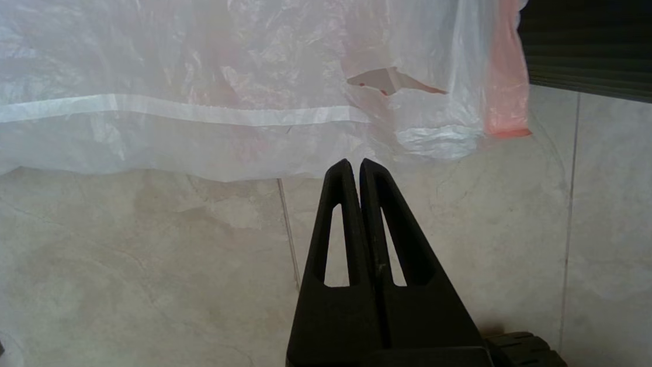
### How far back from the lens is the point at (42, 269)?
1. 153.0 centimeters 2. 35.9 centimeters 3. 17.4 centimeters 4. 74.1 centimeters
2

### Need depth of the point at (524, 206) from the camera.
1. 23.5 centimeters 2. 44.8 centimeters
2

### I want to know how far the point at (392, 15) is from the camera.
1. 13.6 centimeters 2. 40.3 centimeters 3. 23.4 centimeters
3

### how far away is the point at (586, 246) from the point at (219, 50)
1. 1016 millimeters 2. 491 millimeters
2

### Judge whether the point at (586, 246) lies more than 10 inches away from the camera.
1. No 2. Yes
2

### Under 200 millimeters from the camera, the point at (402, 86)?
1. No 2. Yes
1

